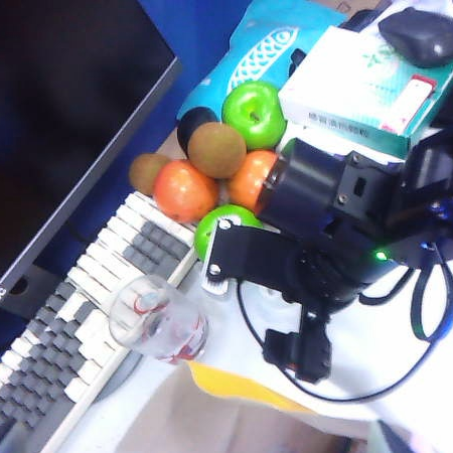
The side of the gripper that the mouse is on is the right.
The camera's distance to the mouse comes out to 43 cm.
